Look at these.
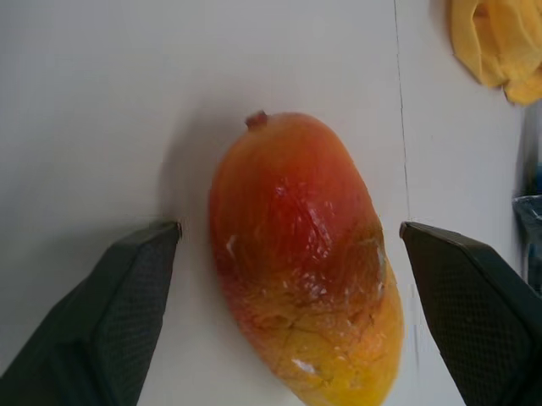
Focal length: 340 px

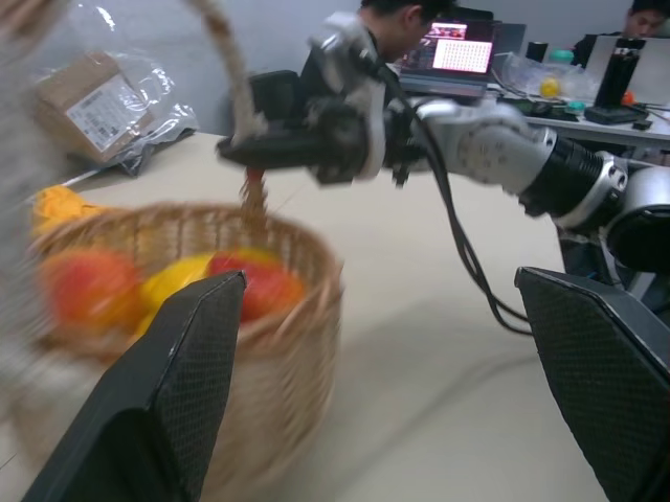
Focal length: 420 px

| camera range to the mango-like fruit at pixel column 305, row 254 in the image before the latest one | 8.1 cm |
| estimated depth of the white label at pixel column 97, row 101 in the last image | 68.2 cm |
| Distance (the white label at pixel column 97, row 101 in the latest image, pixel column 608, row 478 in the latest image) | 80.6 cm |
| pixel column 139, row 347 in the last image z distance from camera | 6.5 cm |
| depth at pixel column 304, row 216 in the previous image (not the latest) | 7.9 cm |
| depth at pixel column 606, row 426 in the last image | 6.8 cm |
